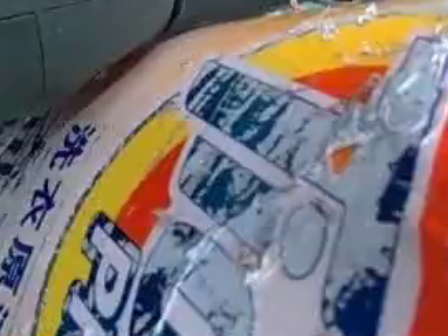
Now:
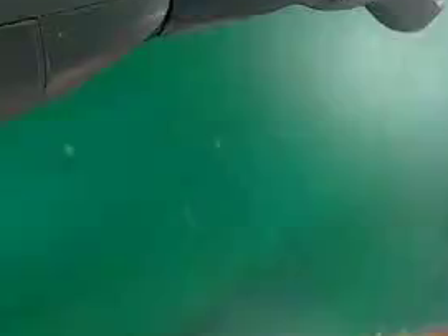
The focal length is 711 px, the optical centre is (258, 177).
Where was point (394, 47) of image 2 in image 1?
out of view
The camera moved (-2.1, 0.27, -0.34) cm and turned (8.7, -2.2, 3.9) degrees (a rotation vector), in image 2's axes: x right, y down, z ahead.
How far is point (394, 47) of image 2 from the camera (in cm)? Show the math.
Match in image 1: out of view, so can't triangulate
Depth by eye ≈ 48.3 cm
